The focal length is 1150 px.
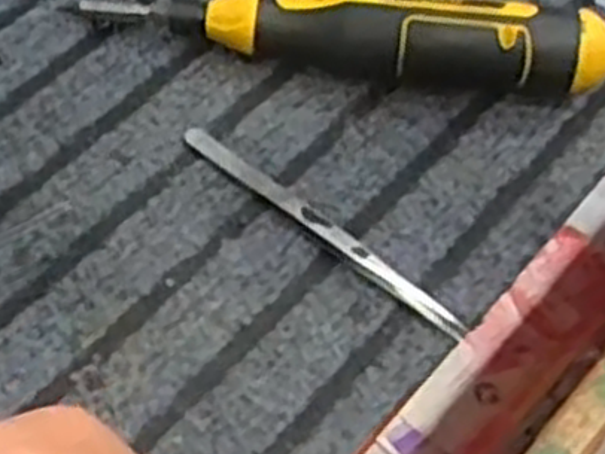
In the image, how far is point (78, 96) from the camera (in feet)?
1.542

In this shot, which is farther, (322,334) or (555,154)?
(555,154)

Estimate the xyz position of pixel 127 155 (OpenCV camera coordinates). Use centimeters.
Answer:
(-7.0, -2.9, 45.6)

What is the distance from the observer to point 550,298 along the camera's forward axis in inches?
25.38

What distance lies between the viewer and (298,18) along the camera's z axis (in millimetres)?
463

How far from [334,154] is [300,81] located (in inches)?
1.52

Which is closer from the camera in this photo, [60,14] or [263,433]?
[263,433]

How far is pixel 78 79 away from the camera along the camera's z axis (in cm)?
47.3

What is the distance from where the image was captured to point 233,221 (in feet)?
1.459

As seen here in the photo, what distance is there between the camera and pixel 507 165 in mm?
470

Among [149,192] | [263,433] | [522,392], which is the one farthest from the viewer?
[522,392]

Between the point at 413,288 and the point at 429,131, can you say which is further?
the point at 429,131

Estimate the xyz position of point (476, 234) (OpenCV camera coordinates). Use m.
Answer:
(0.067, 0.003, 0.452)

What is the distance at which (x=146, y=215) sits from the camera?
1.453 feet

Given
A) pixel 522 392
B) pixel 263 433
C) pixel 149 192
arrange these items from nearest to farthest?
pixel 263 433
pixel 149 192
pixel 522 392

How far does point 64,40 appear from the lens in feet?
1.577

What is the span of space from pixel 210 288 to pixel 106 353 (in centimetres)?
4.6

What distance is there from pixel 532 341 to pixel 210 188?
25.7 cm

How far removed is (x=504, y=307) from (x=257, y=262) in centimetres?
24.4

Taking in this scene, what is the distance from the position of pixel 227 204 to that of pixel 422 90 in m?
0.101

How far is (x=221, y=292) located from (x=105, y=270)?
4.4 centimetres

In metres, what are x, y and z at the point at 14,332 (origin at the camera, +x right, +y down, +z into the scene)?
(-0.104, 0.038, 0.411)

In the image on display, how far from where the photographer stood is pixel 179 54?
0.485m
